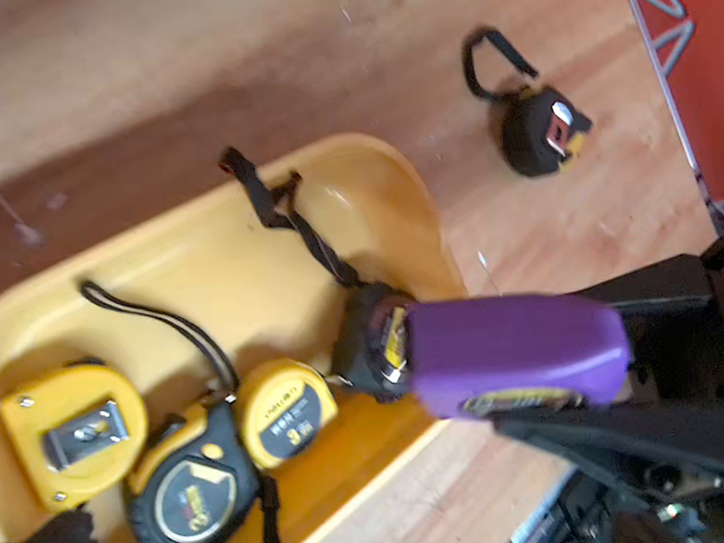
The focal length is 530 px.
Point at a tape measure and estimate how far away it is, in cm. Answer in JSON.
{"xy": [73, 418], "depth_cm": 24.0}
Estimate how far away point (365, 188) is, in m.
0.336
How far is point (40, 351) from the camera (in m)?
0.261
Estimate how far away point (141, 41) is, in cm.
29.3
